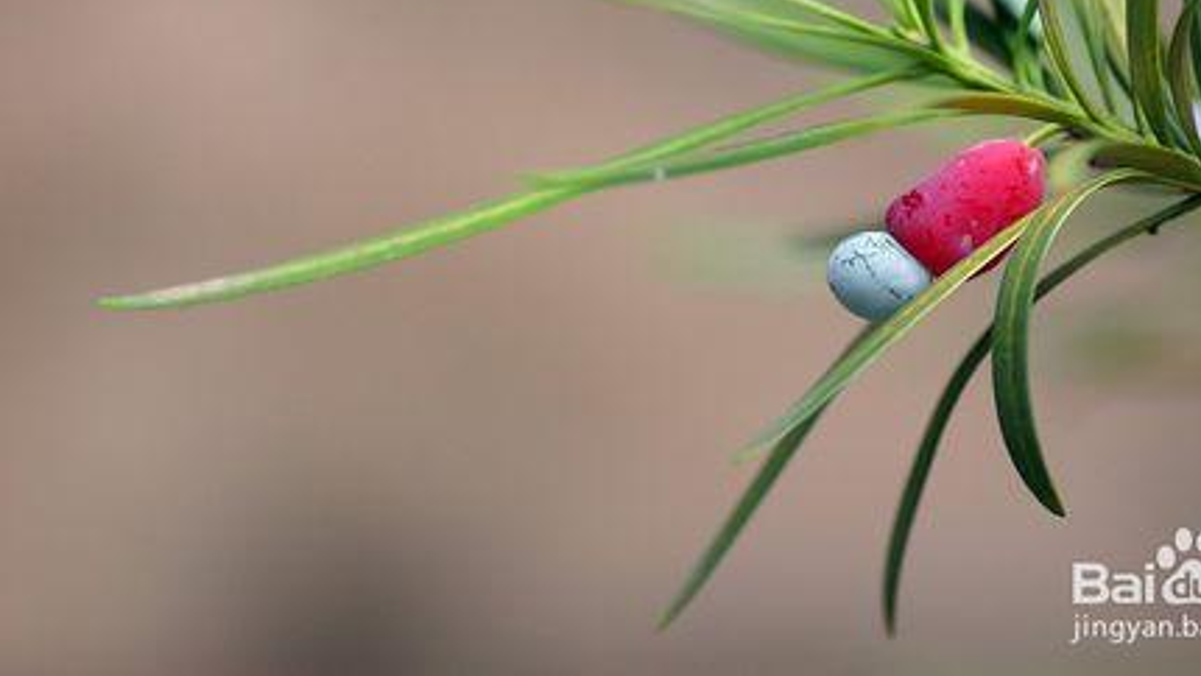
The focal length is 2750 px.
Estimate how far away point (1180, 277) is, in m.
0.271
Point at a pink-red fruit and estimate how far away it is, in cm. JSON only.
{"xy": [967, 202], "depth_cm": 20.8}
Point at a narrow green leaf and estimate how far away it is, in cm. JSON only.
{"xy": [512, 210], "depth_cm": 20.7}
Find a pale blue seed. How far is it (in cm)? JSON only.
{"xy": [875, 275], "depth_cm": 21.0}
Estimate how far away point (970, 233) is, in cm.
21.0
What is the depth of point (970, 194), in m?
0.208
